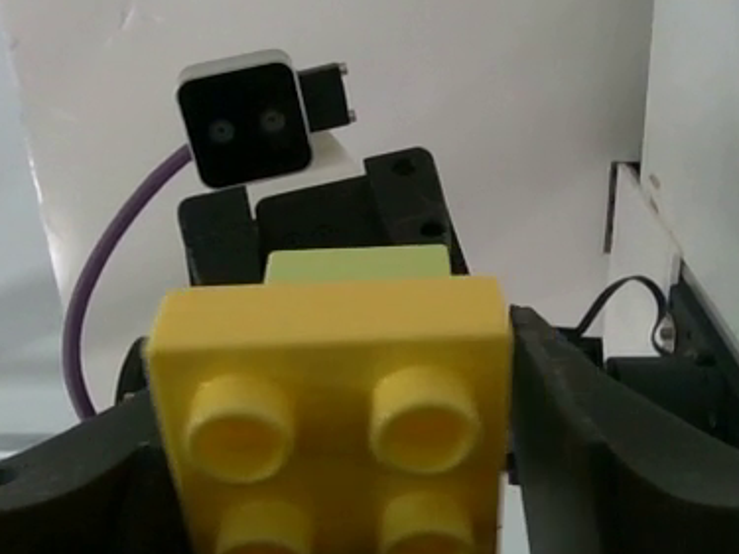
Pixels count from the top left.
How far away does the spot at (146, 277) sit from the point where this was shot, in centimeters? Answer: ~75.6 centimeters
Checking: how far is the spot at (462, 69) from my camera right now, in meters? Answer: ~0.664 meters
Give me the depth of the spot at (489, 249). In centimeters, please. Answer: ~73.7 centimeters
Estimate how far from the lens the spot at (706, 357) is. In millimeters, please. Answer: ~435 millimeters
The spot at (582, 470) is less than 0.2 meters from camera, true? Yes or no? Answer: Yes
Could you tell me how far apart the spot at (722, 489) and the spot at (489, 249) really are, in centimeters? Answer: ~68.0 centimeters
